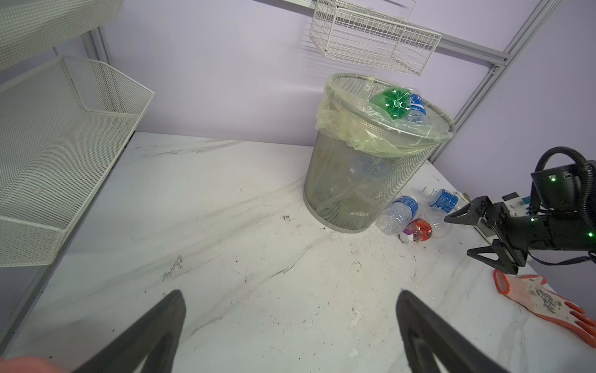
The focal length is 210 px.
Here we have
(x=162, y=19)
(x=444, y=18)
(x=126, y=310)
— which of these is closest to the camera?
(x=126, y=310)

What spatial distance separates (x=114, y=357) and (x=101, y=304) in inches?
15.12

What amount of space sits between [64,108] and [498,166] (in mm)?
1195

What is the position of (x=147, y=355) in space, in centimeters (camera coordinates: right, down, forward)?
(-5.0, 5.6, 7.3)

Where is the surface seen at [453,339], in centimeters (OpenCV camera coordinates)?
(5.1, 4.6, 6.6)

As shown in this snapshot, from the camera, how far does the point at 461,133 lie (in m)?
0.86

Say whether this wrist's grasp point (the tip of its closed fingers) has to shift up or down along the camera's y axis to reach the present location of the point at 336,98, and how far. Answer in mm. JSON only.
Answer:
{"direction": "up", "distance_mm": 189}

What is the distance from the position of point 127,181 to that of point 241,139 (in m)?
0.35

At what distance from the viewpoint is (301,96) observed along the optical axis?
67.8cm

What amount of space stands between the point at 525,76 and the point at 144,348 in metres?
1.07

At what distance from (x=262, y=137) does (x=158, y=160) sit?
0.33 metres

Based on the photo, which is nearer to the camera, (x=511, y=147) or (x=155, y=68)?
(x=155, y=68)

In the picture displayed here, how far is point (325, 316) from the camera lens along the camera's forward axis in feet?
1.26

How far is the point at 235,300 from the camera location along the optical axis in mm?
370

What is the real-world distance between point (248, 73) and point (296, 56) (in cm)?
14.7

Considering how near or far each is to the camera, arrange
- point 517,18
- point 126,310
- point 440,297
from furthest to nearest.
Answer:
point 517,18, point 440,297, point 126,310

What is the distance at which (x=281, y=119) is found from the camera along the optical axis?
715 mm

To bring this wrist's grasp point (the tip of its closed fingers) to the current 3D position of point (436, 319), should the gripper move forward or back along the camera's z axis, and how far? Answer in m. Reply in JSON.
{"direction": "back", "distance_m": 0.020}

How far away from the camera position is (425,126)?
0.32m

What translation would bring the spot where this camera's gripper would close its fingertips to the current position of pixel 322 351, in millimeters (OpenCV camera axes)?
(50, 208, 251)

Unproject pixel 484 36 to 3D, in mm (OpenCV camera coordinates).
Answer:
(602, -430, 655)

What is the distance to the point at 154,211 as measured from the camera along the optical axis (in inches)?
17.94

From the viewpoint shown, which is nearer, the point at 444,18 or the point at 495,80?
the point at 444,18

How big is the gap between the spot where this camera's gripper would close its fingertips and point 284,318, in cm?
32.2

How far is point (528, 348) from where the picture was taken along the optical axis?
1.402ft

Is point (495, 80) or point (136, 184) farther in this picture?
point (495, 80)

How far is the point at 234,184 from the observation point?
1.843ft
